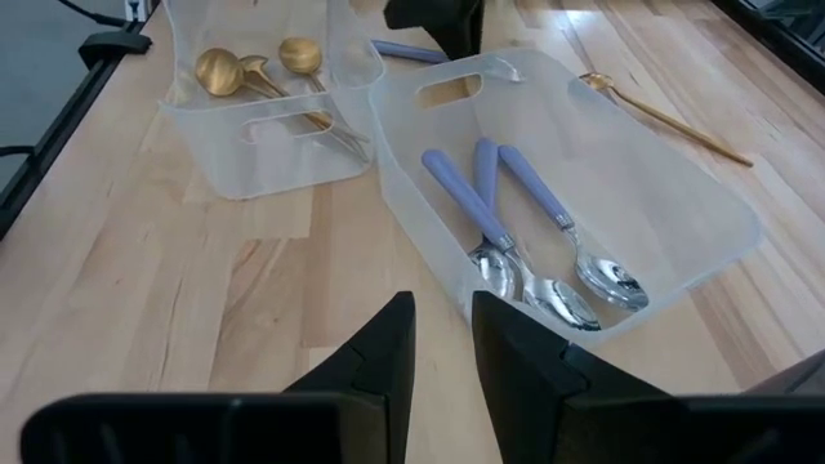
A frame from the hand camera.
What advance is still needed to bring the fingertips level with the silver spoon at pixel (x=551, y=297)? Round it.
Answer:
13 cm
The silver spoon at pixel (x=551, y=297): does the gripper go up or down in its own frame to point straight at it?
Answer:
down
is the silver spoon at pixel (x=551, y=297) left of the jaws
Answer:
no
